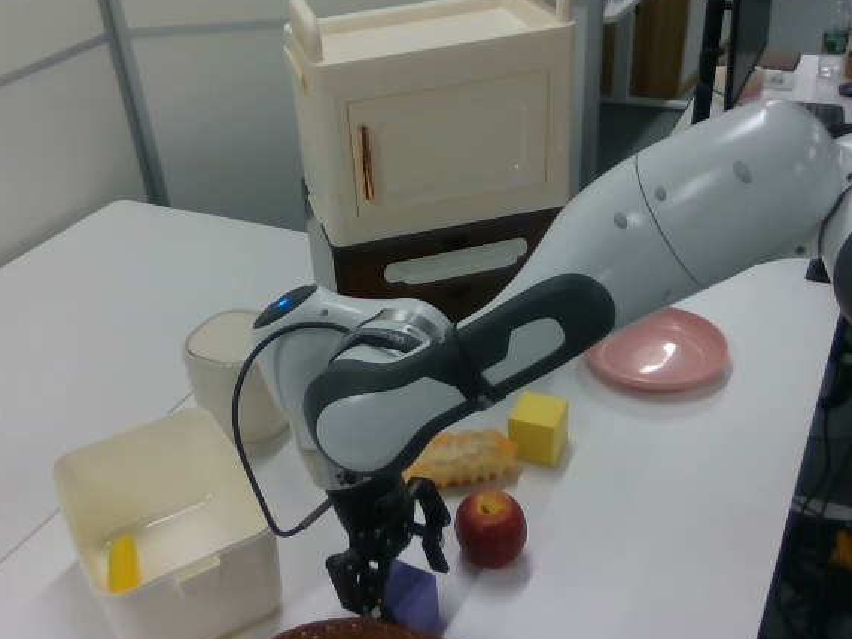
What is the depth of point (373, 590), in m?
0.871
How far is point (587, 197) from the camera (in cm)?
65.2
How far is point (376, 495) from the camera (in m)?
0.839
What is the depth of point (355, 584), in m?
0.852
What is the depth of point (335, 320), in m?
0.776
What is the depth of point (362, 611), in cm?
85.8
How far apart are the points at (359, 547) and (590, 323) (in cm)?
35.9
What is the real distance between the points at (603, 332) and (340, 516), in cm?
34.7
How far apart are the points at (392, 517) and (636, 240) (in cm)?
37.2
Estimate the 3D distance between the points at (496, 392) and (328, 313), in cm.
18.5
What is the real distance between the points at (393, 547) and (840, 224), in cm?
49.4
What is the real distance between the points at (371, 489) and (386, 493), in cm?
1.7
